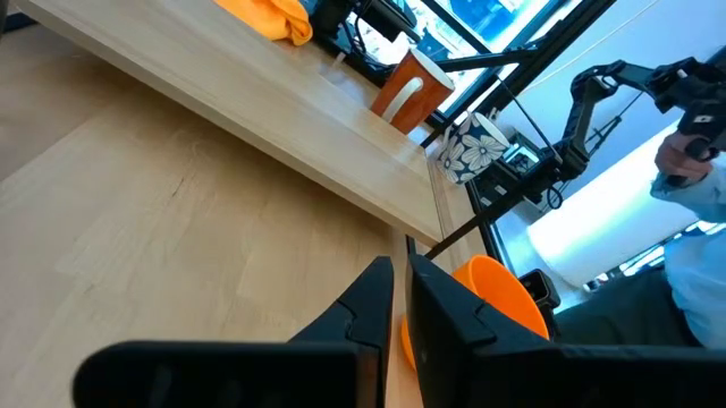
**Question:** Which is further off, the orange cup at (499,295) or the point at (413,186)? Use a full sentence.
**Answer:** Between the orange cup at (499,295) and the point at (413,186), the more distant from the lens is the point at (413,186).

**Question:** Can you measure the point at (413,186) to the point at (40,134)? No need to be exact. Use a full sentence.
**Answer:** From the point at (413,186) to the point at (40,134) it is 32 centimeters.

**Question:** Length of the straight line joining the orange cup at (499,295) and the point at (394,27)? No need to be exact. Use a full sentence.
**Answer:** The actual distance between the orange cup at (499,295) and the point at (394,27) is close to 99 centimeters.

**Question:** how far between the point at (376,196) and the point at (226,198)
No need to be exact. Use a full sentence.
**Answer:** The distance separating the point at (376,196) and the point at (226,198) is roughly 14 centimeters.

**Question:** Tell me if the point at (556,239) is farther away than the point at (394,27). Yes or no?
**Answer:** Yes

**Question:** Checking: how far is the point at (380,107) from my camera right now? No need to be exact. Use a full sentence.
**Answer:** The estimated depth of the point at (380,107) from the camera is 59 centimeters.

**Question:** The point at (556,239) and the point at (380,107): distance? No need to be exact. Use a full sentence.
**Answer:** From the point at (556,239) to the point at (380,107) it is 204 centimeters.

